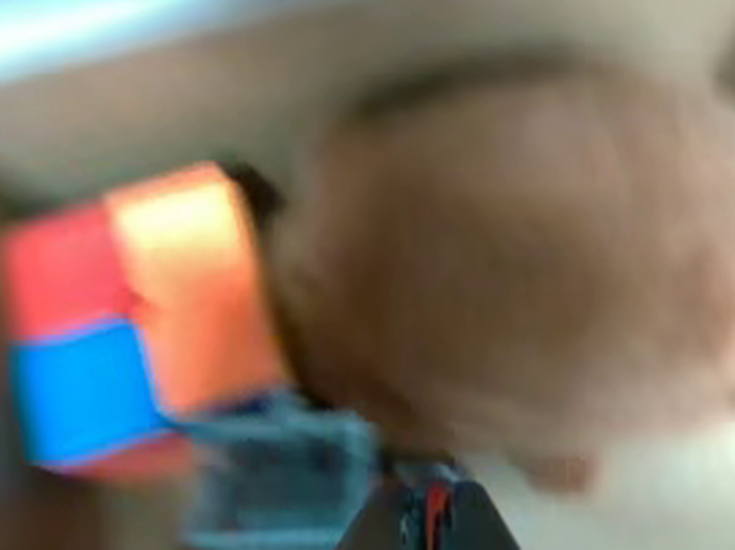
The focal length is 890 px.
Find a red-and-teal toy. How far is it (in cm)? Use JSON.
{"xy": [129, 270], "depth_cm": 18.2}
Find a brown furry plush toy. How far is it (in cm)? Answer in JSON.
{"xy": [553, 295], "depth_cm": 14.3}
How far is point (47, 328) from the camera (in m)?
0.177
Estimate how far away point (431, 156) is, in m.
0.152
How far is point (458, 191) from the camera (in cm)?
14.7
